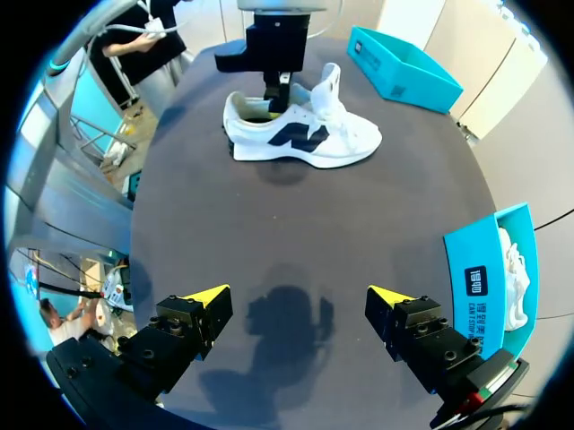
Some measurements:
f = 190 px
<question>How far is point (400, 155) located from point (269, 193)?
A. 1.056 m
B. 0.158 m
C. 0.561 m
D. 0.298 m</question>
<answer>D</answer>
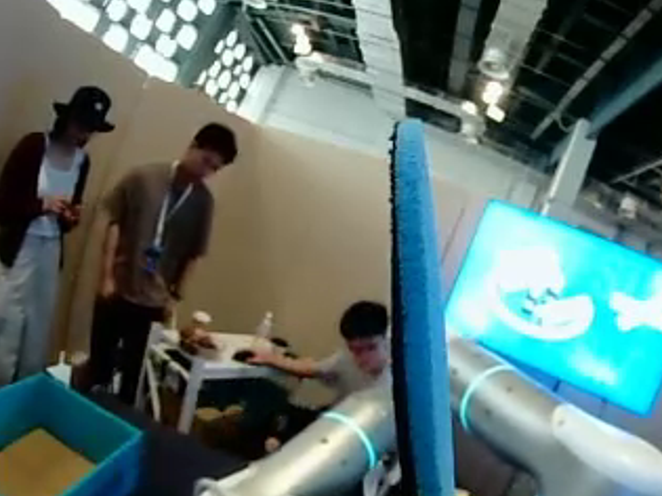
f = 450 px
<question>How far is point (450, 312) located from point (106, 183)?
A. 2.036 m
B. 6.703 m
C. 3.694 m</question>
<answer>A</answer>
